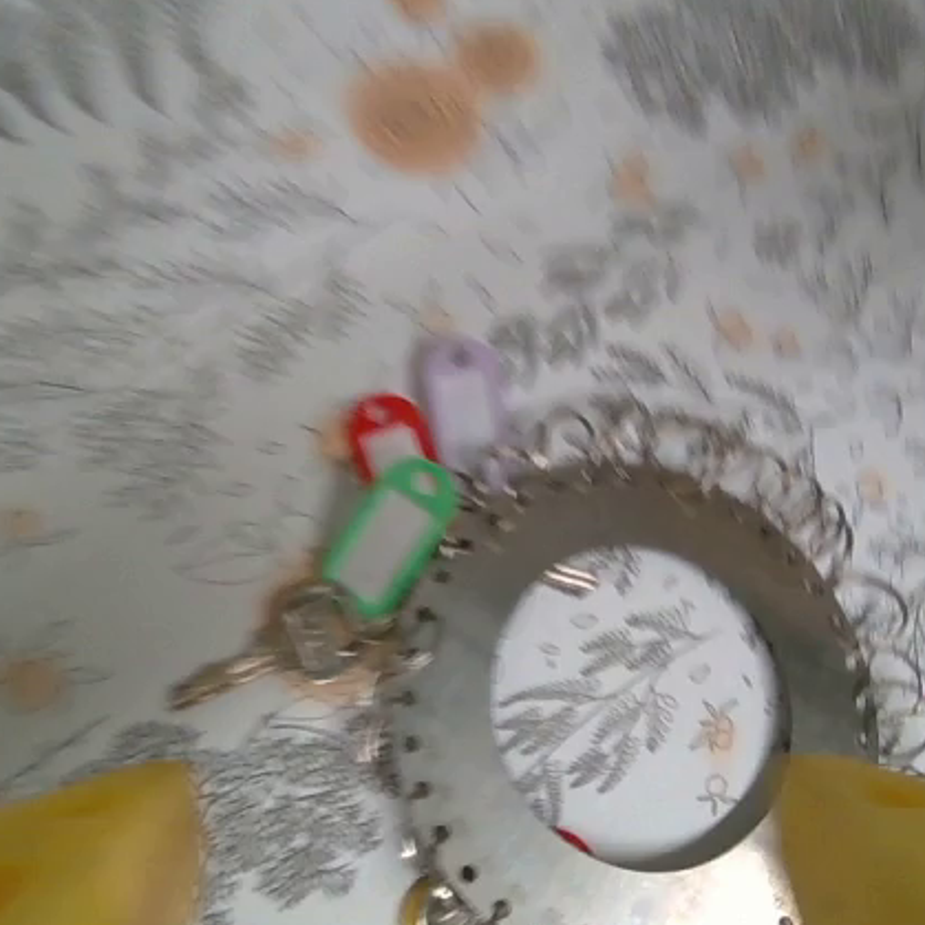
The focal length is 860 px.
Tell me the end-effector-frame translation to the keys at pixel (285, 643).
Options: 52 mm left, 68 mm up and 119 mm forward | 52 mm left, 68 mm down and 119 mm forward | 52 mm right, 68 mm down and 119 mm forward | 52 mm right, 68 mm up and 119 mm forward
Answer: 52 mm left, 68 mm down and 119 mm forward
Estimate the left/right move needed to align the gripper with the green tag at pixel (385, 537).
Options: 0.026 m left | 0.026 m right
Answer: 0.026 m left
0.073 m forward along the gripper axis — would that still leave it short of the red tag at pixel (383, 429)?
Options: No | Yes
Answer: Yes
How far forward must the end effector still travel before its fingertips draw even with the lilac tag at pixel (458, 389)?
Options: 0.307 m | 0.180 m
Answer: 0.180 m
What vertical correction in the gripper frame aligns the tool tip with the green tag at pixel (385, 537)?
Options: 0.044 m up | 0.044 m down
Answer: 0.044 m down
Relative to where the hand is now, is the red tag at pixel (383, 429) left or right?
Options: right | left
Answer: left
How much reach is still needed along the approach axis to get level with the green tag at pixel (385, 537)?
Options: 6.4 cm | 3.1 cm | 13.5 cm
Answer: 13.5 cm
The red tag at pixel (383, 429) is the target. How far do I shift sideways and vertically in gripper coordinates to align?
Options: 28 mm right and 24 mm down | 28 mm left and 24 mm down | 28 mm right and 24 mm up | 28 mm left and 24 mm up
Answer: 28 mm left and 24 mm down
